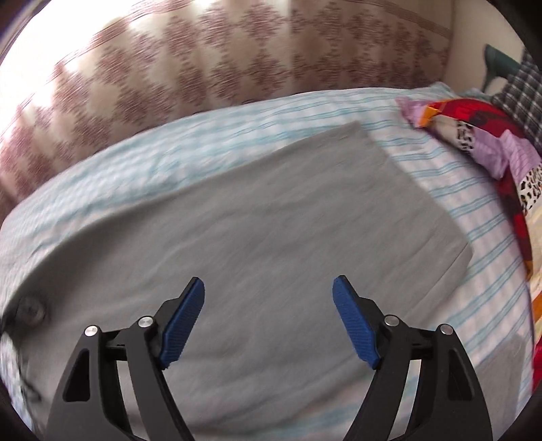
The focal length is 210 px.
Between point (123, 204) and point (201, 130), the greater distance from the camera belongs to point (201, 130).
Relative to the camera, point (220, 86) sits at a depth of 19.7 inches.
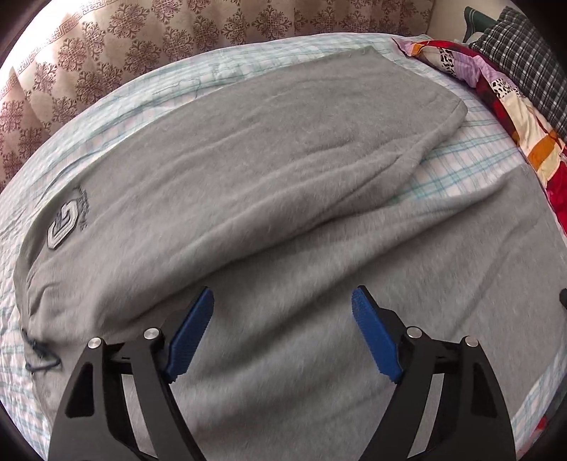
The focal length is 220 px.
Between point (330, 320) and point (376, 143), the greater distance from the camera belongs to point (376, 143).
Relative to the camera, point (439, 259) sits at a depth of 5.2 inches.
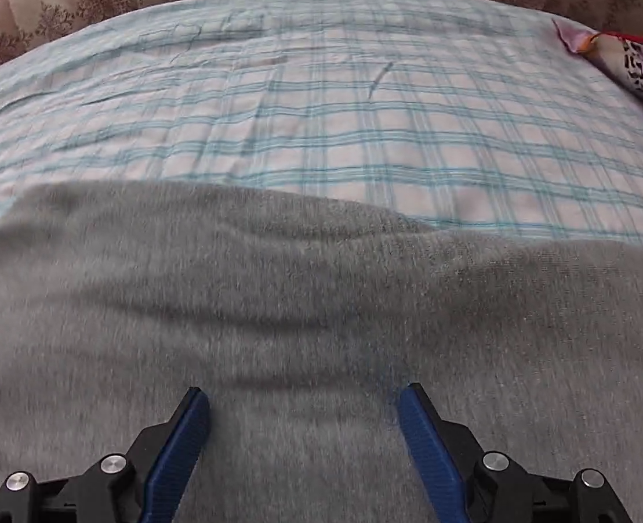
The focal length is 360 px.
Between point (31, 262) and point (206, 346), the greater distance from the camera belongs to point (31, 262).
Relative to the camera, point (268, 328) sits at a depth of 4.9 inches.
